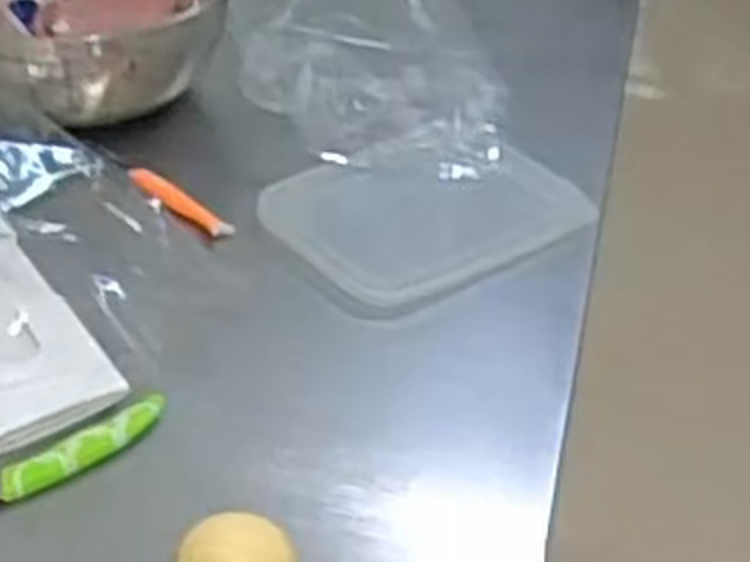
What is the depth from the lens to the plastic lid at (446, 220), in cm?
87.6
